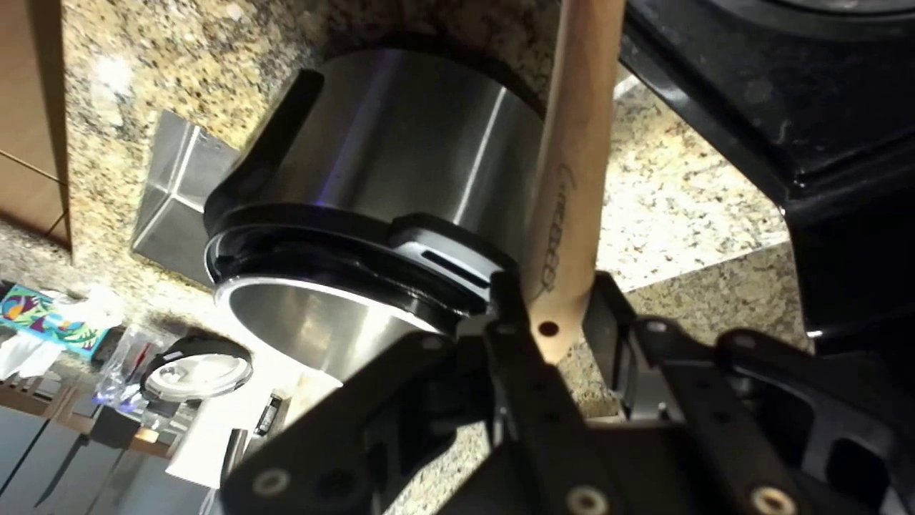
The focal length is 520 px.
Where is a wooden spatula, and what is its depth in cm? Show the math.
Location: (575, 164)
Endpoints: (535, 175), (603, 184)
Apparent size = √((603 - 535)² + (184 - 175)²) = 69 px
Real size ≈ 2.0 cm
Distance from the camera = focal length × real size / apparent size = 520 × 2.0 / 69 = 15.1 cm
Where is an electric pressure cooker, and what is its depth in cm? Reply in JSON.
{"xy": [414, 136], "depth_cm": 31.9}
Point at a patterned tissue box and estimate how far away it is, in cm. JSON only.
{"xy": [54, 321], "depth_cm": 128.3}
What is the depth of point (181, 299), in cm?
105.9
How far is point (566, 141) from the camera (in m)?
0.152
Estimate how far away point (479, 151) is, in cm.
33.3
